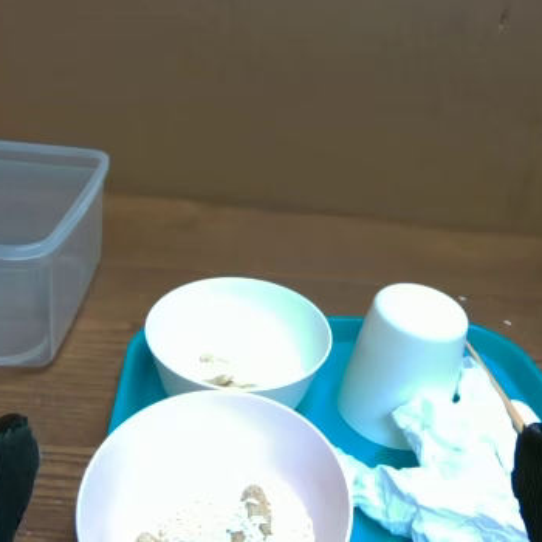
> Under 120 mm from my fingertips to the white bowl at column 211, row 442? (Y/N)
N
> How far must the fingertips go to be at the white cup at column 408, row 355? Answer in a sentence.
The straight-line distance between the gripper tips and the white cup at column 408, row 355 is 204 mm.
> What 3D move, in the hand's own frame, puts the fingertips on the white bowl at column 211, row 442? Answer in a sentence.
The hand-frame displacement from the fingertips to the white bowl at column 211, row 442 is 33 mm left, 122 mm down and 119 mm forward.
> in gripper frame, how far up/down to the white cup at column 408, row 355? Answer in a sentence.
The up/down offset of the white cup at column 408, row 355 from the tool axis, in the gripper's frame, is 99 mm down.
